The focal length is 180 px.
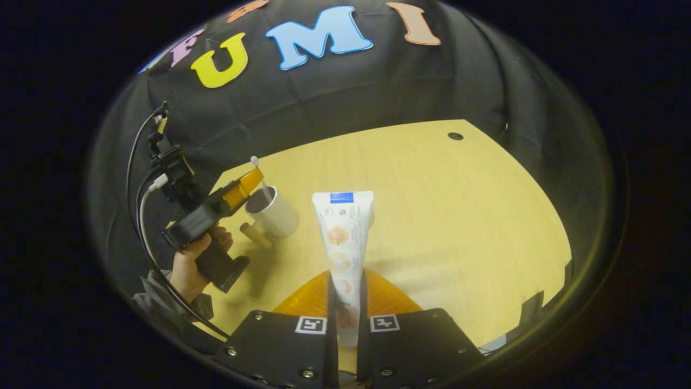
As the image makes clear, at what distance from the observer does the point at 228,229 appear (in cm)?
41.7

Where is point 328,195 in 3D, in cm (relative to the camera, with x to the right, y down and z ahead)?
(-1.1, -0.2, 10.4)

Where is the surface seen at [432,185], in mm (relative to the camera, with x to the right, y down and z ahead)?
(196, -37, 362)

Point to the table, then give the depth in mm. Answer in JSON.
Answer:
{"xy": [458, 227], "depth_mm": 275}

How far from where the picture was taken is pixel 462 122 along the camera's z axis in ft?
1.75

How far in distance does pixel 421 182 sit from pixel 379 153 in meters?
0.18

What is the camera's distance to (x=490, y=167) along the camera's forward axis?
0.34m

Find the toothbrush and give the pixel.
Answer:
[254, 161]

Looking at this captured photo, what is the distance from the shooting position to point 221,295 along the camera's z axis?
0.26 metres

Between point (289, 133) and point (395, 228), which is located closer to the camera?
point (395, 228)

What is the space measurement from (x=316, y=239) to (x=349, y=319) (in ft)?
0.75

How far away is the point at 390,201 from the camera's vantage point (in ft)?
1.19

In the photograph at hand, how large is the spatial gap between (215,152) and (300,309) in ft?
3.23

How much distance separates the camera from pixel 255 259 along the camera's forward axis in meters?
0.33

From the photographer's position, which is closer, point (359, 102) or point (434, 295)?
point (434, 295)

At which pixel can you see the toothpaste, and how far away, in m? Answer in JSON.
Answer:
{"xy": [344, 237], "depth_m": 0.106}

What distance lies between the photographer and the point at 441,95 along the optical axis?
50.2 cm

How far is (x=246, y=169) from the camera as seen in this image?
2.106 feet

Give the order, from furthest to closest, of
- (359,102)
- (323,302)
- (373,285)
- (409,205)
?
(359,102)
(409,205)
(373,285)
(323,302)

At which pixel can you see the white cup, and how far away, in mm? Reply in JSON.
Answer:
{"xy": [273, 215], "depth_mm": 303}

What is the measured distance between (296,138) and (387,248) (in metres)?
0.64
